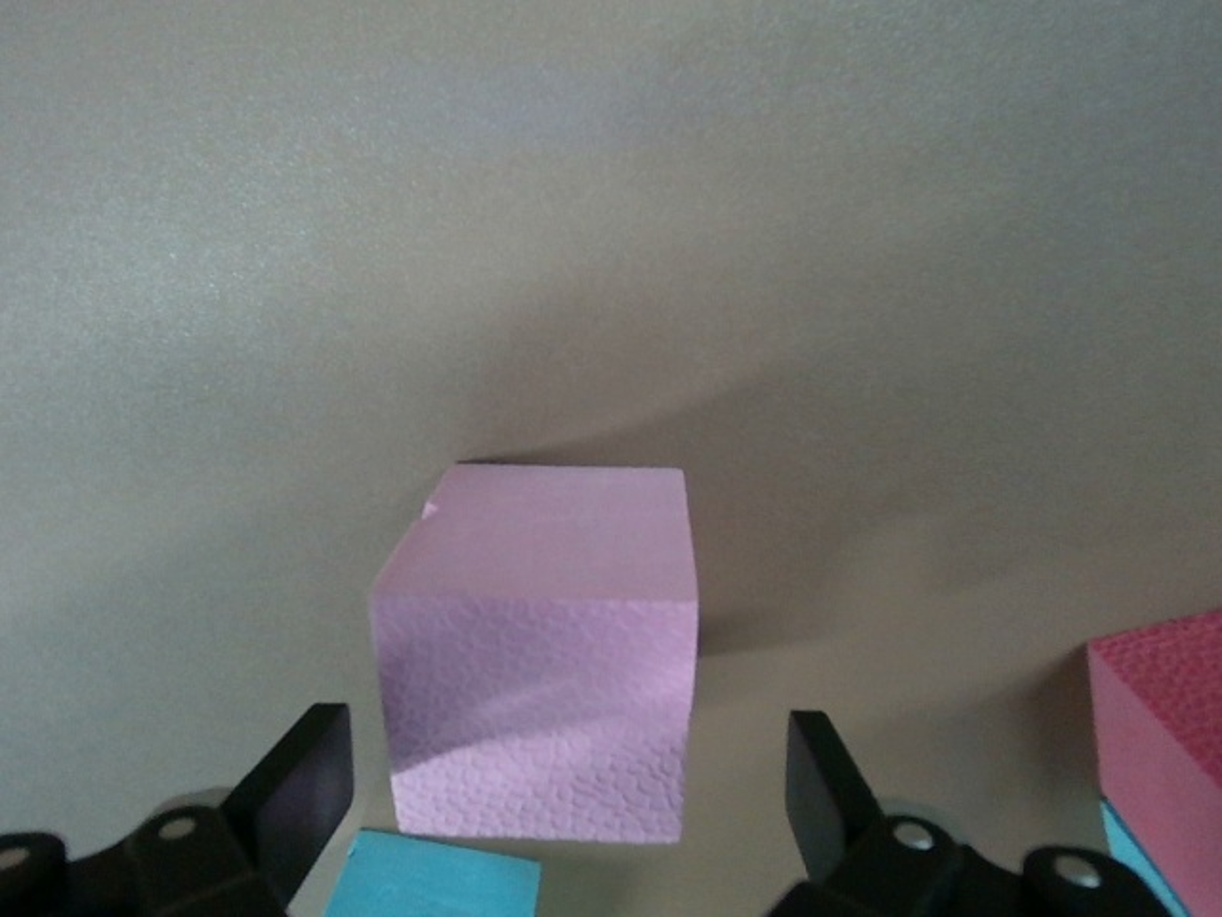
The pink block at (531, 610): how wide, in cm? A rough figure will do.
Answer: About 6 centimeters
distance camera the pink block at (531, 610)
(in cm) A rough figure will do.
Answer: About 13 centimeters
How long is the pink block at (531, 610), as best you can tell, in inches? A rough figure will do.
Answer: About 3 inches
